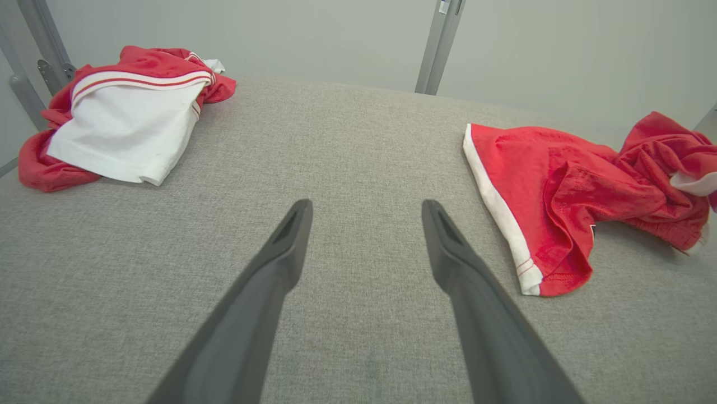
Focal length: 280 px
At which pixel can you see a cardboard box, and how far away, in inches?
can't see any cardboard box

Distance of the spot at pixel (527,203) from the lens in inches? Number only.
9.0

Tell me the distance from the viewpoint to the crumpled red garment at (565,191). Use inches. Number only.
9.3

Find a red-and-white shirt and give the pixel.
(124,111)

